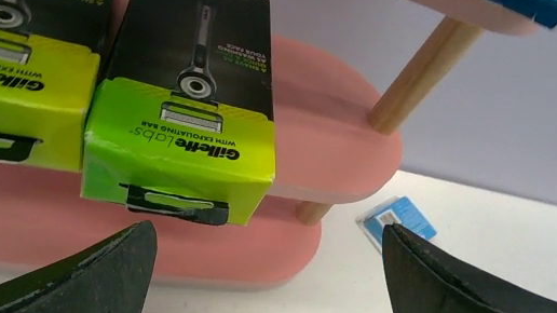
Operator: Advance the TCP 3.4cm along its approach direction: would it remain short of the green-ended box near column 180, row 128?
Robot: Yes
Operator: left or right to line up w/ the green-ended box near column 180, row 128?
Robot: In the photo, the green-ended box near column 180, row 128 is found to the left of the gripper.
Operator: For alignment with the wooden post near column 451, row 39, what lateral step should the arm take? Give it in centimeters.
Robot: Seen from the wrist camera, the wooden post near column 451, row 39 is offset from the fingertips by 12.6cm right.
